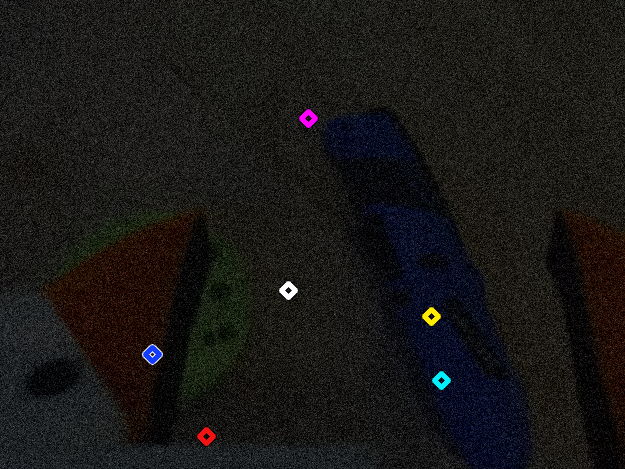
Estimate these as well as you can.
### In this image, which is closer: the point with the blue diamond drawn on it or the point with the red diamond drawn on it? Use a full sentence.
Looking at the point with the blue diamond drawn on it and the point with the red diamond drawn on it, what sits nearer the lens is the point with the blue diamond drawn on it.

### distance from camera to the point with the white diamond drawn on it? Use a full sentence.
The point with the white diamond drawn on it appears at a camera distance of 14.3 inches.

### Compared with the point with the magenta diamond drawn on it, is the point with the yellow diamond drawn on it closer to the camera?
Yes

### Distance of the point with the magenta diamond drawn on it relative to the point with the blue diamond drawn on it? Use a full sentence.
The distance of the point with the blue diamond drawn on it from the point with the magenta diamond drawn on it is about 10.4 inches.

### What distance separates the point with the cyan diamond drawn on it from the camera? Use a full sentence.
Relative to the camera, the point with the cyan diamond drawn on it sits at a depth of 13.2 inches.

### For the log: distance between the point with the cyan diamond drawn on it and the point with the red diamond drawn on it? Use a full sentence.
The estimated distance from the point with the red diamond drawn on it to the point with the cyan diamond drawn on it is 4.5 inches.

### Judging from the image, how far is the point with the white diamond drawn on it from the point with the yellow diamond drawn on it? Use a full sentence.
The distance separating the point with the white diamond drawn on it and the point with the yellow diamond drawn on it is roughly 3.1 inches.

